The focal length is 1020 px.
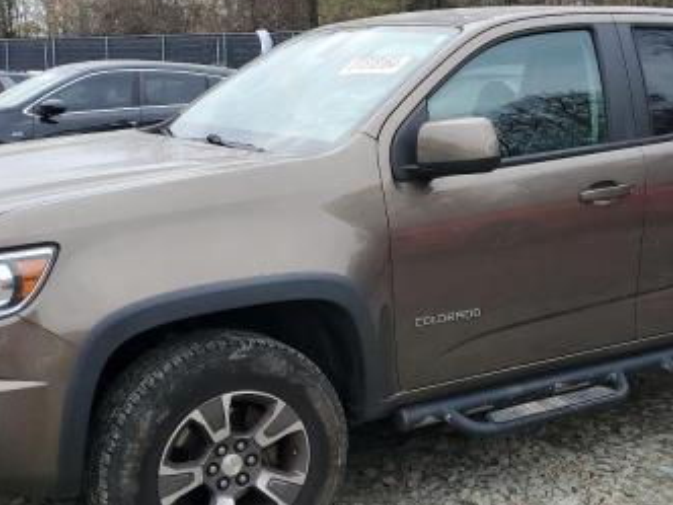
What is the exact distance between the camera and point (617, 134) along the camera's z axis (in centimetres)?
392

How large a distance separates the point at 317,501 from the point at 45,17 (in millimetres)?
47740

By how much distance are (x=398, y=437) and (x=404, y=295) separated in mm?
1196

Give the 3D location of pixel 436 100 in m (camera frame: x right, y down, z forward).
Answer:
(0.35, -0.53, 3.60)

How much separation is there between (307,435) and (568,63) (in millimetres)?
1780

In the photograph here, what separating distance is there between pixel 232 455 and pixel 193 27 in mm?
37625

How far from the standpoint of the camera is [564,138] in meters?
3.83

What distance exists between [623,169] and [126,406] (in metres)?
2.05

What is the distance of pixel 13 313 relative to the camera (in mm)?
2901

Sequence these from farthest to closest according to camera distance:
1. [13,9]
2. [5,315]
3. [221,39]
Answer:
1. [13,9]
2. [221,39]
3. [5,315]

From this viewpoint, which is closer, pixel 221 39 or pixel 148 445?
pixel 148 445

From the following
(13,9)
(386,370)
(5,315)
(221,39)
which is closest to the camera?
(5,315)

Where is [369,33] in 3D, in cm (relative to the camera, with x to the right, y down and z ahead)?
(14, -87, 418)

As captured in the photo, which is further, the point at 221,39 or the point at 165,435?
the point at 221,39

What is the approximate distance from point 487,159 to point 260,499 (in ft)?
4.36

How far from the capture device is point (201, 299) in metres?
3.09

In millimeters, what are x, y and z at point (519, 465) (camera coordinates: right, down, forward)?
(751, 872, 4106)

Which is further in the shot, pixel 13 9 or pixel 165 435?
pixel 13 9

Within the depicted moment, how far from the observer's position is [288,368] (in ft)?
10.6

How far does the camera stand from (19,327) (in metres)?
2.89

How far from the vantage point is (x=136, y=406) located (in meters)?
3.04

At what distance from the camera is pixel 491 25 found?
3787mm

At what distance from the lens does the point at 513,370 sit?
3.74 metres
